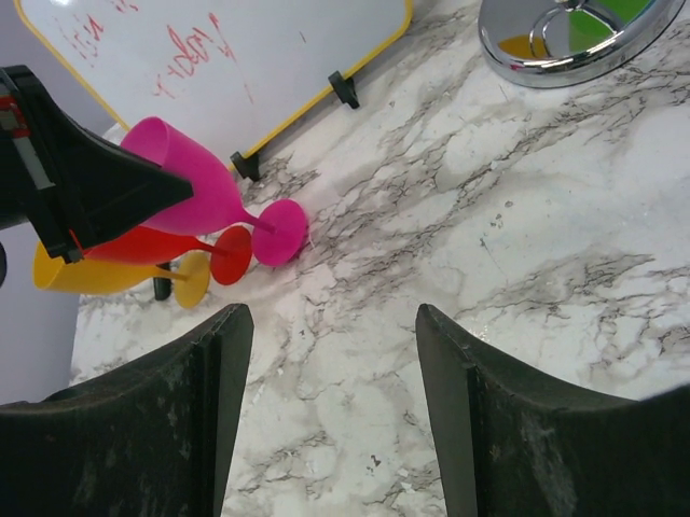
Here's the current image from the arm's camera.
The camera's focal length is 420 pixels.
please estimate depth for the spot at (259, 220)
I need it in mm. 428 mm.
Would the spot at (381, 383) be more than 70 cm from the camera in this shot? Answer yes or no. No.
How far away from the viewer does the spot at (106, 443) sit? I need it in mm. 61 mm.
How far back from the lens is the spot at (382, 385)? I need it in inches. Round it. 14 in.
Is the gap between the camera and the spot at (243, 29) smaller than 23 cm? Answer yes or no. No.
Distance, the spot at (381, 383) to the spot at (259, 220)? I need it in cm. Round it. 20 cm.
